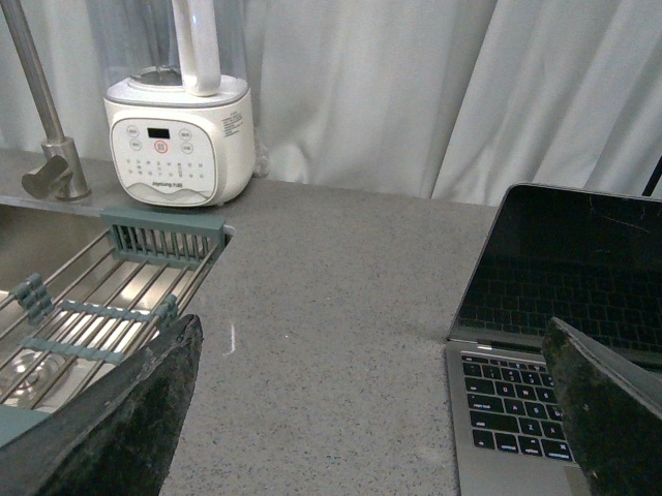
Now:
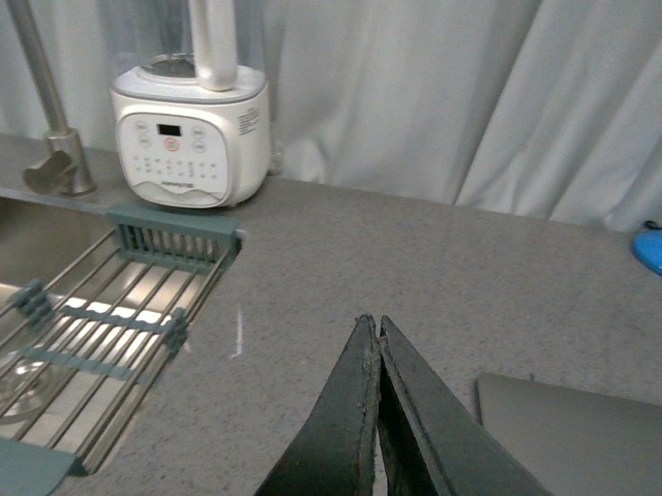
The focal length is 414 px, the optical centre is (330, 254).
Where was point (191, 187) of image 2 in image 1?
[181, 187]
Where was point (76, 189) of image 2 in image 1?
[71, 194]
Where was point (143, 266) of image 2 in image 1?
[136, 265]
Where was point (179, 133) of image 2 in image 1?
[168, 136]
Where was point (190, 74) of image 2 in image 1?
[177, 83]
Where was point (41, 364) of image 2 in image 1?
[40, 354]
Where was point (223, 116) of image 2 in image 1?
[209, 119]
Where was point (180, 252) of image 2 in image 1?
[172, 250]
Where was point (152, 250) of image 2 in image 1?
[145, 249]
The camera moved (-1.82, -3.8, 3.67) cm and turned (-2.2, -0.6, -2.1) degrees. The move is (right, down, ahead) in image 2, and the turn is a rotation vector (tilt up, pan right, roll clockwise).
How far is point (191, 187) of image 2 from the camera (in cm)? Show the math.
In image 1: (181, 187)
Lens distortion: small
Corrected for the turn = (181, 187) rotated by (2.2, 0.6, 2.1) degrees = (188, 165)
Parallax in y = 165 − 187 = -22 px
Pixels from centre = 165 − 254 = -89 px
Depth = (focal length × move down − pixels from centre × move ahead) ÷ parallax = (414 × (-3.8) − (-89) × 3.67) ÷ (-22) = (-1573.2 − (-326.63)) ÷ (-22) = -1246.57 ÷ (-22) = 56.7 cm
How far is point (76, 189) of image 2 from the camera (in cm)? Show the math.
In image 1: (71, 194)
Lens distortion: small
Corrected for the turn = (71, 194) rotated by (2.2, 0.6, 2.1) degrees = (78, 169)
Parallax in y = 169 − 189 = -20 px
Pixels from centre = 169 − 254 = -85 px
Depth = (focal length × move down − pixels from centre × move ahead) ÷ parallax = (414 × (-3.8) − (-85) × 3.67) ÷ (-20) = (-1573.2 − (-311.95)) ÷ (-20) = -1261.25 ÷ (-20) = 63.1 cm
